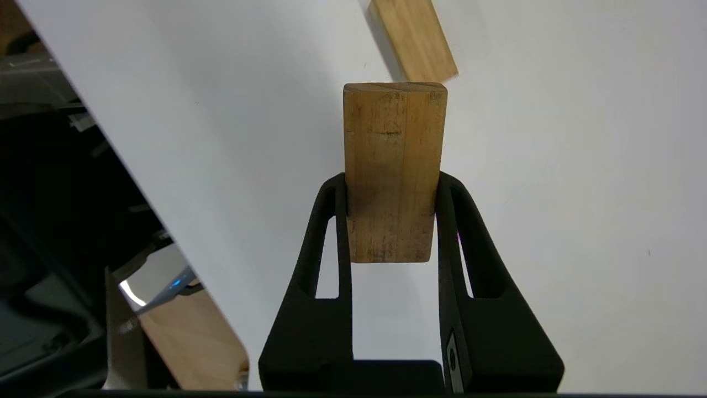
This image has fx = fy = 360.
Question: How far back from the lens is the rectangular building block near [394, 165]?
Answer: 114 mm

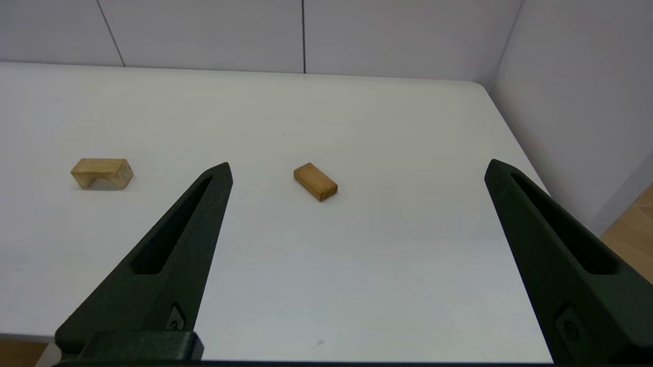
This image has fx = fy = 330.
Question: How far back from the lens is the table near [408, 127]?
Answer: 566 mm

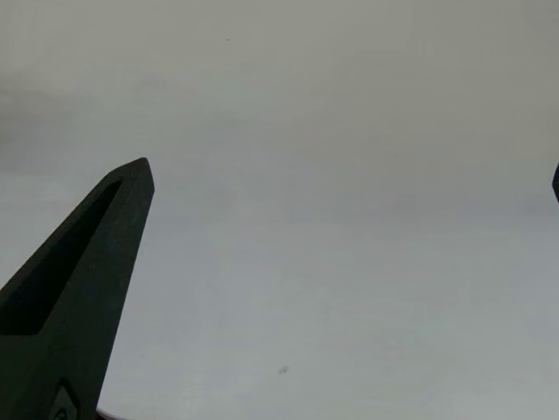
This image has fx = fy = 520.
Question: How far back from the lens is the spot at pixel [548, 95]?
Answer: 476 mm

